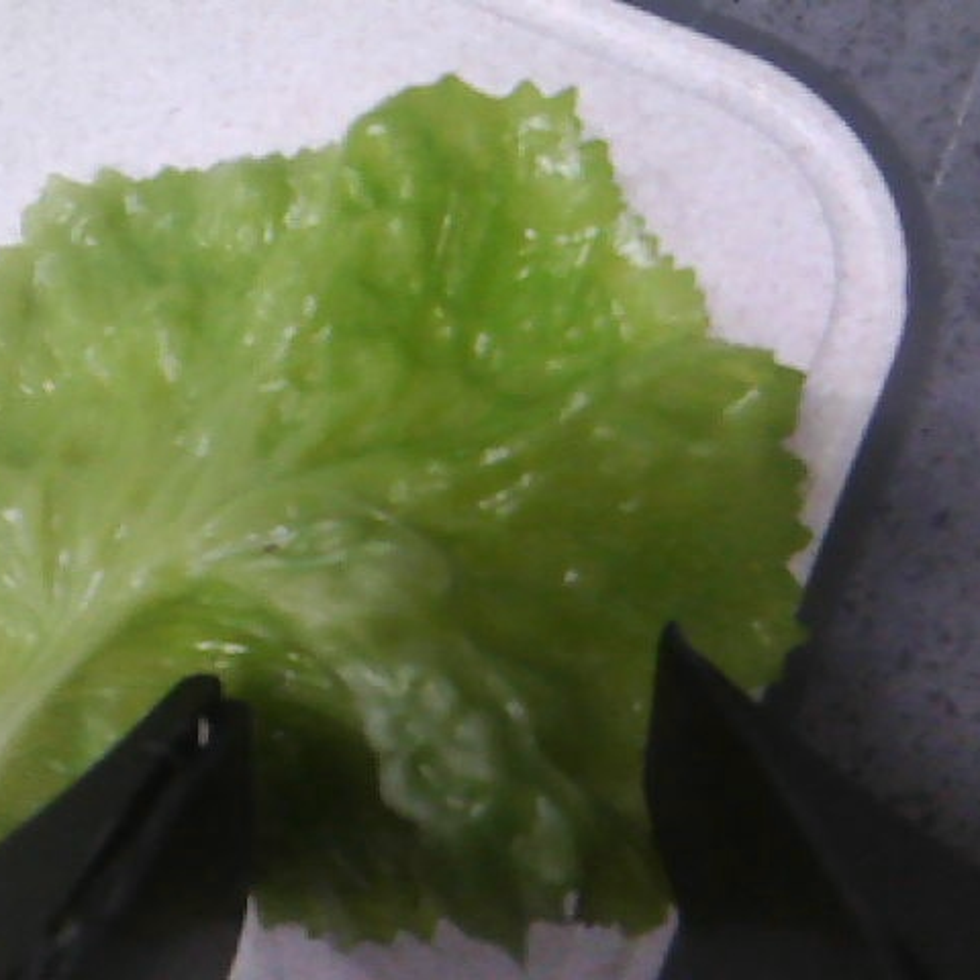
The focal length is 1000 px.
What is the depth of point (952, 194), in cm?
15.9
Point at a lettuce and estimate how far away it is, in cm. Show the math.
Location: (370, 429)
Endpoints: (283, 158), (294, 919)
Size in pixels = √((294 - 283)² + (919 - 158)²) = 761 px
True size ≈ 10.1 cm
Distance = focal length × true size / size in pixels = 1000 × 10.1 / 761 = 13.3 cm
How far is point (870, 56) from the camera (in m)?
0.164
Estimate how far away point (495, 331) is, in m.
0.135
